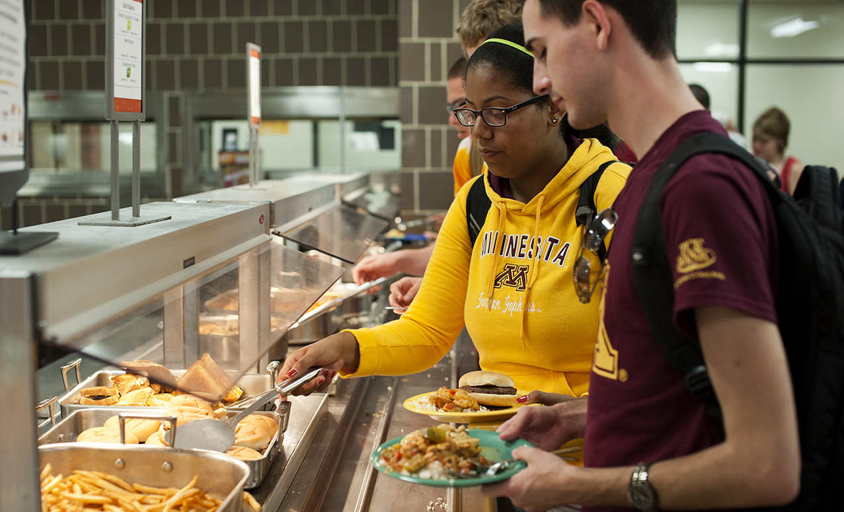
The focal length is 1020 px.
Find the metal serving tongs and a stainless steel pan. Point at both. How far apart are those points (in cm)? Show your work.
Metal serving tongs: pixel (226, 427), depth ~ 184.8 cm
Stainless steel pan: pixel (104, 413), depth ~ 195.7 cm
Offset in the image plane ~ 25.6 cm
Depth offset = 195.7 - 184.8 = 10.9 cm
Straight-line distance = sqrt(offset in the image plane**2 + depth offset**2) = sqrt(25.6**2 + 10.9**2) = 27.8 cm
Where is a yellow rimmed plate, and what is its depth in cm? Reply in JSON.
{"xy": [462, 415], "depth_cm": 180.3}
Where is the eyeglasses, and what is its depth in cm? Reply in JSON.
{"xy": [593, 247], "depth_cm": 152.6}
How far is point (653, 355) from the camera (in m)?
1.347
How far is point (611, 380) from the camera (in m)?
1.400
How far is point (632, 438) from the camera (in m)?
1.380
